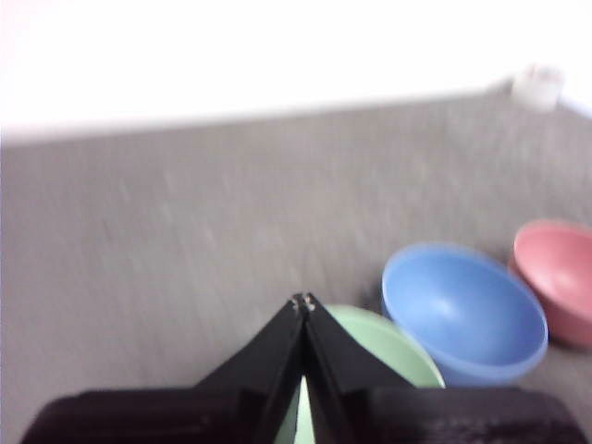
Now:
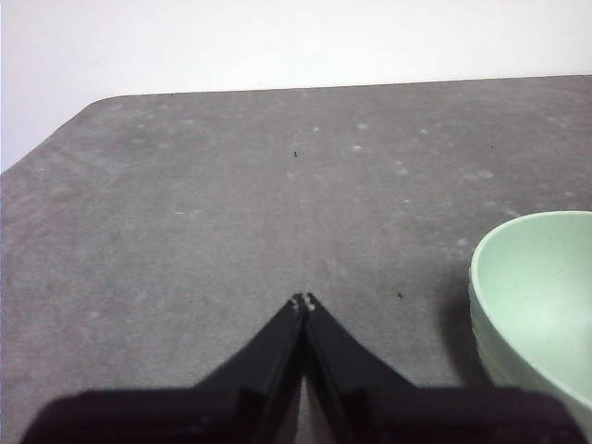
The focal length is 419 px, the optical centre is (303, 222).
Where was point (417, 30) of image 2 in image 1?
[214, 82]
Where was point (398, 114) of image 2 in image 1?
[206, 170]
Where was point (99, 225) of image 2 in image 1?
out of view
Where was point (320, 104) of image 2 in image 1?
[129, 160]
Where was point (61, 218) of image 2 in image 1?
out of view
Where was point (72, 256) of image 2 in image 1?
out of view
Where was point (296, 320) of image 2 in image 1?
on the gripper
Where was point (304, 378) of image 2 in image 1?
on the gripper
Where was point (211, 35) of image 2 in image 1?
out of view
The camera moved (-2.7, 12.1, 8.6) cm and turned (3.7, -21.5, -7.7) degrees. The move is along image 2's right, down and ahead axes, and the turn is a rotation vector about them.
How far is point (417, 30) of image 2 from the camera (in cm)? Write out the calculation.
In image 1: (214, 82)
Lens distortion: small
Corrected for the turn = (214, 82) rotated by (-3.7, 21.5, 7.7) degrees = (390, 112)
Parallax in y = 112 - 30 = 82 px
Pixels from centre = 112 - 222 = -110 px
Depth = (focal length × move down - pixels from centre × move ahead) / parallax = (419 × 12.1 - (-110) × 8.6) / 82 = (5069.9 - (-946)) / 82 = 6015.9 / 82 = 73.4 cm
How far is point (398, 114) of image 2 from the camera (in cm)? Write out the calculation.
In image 1: (206, 170)
Lens distortion: small
Corrected for the turn = (206, 170) rotated by (-3.7, 21.5, 7.7) degrees = (371, 196)
Parallax in y = 196 - 114 = 82 px
Pixels from centre = 196 - 222 = -26 px
Depth = (focal length × move down - pixels from centre × move ahead) / parallax = (419 × 12.1 - (-26) × 8.6) / 82 = (5069.9 - (-223.6)) / 82 = 5293.5 / 82 = 64.6 cm
